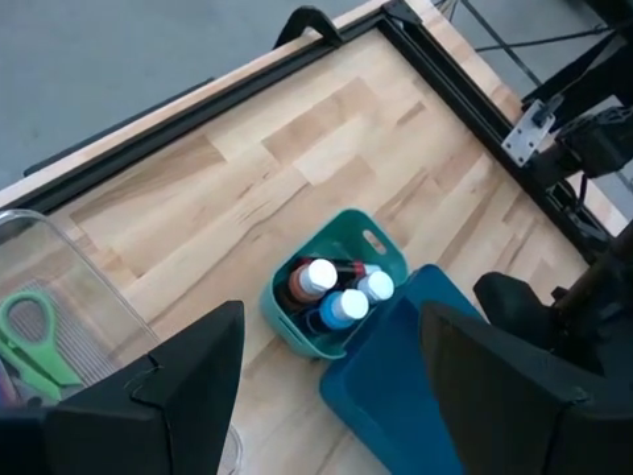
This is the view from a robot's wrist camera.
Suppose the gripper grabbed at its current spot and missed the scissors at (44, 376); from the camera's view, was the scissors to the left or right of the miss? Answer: Left.
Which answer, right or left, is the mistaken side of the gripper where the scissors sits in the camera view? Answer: Right.
